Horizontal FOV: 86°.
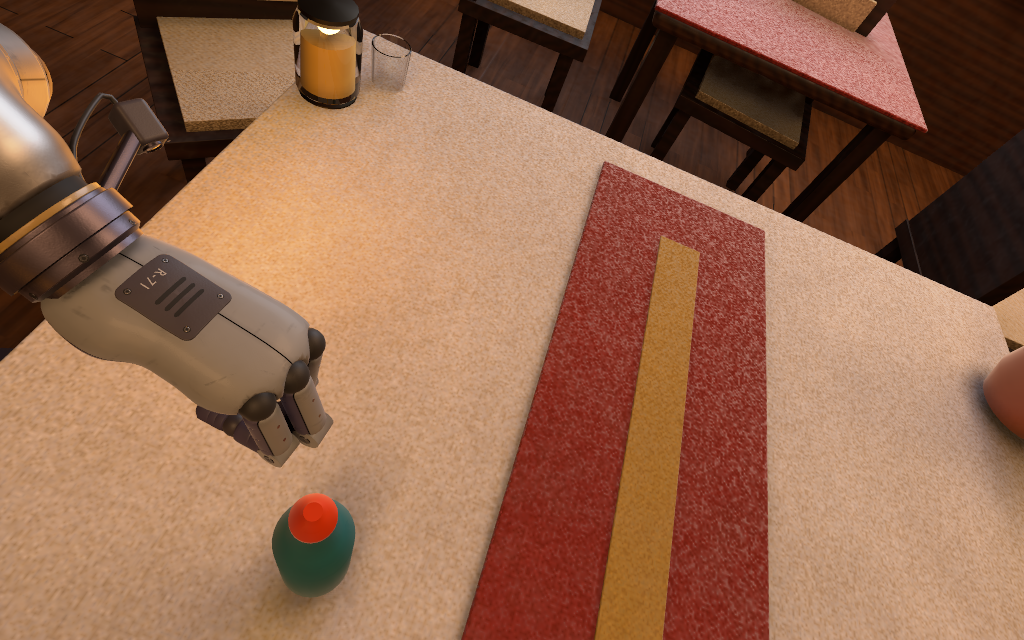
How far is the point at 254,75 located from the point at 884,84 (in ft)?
6.24

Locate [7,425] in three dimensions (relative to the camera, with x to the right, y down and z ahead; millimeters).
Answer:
(-525, 110, 568)

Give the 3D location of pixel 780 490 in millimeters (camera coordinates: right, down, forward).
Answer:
(389, 247, 790)

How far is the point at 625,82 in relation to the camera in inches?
103.74

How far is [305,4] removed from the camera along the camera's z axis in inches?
33.35

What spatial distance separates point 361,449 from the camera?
0.66m

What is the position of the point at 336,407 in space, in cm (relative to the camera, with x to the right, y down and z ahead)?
(-21.7, 10.8, 67.5)

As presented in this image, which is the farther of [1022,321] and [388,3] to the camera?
[388,3]

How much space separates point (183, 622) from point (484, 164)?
0.79 metres

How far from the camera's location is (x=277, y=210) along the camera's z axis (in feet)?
2.67

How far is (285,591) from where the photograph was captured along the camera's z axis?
556mm

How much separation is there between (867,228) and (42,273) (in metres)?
3.20

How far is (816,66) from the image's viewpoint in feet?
5.58

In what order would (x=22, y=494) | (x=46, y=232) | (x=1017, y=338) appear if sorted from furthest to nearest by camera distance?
(x=1017, y=338), (x=22, y=494), (x=46, y=232)

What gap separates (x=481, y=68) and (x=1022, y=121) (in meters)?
3.04

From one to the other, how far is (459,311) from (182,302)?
54.4cm

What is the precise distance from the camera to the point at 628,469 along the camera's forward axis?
72.2 centimetres

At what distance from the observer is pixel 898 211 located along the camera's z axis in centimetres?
289.9

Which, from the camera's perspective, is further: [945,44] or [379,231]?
[945,44]

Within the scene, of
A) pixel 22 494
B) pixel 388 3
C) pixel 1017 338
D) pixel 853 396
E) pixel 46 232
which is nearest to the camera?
pixel 46 232

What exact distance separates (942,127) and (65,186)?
4139 millimetres

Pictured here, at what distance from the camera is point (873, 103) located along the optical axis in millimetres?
1665

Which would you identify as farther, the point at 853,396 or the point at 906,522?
the point at 853,396
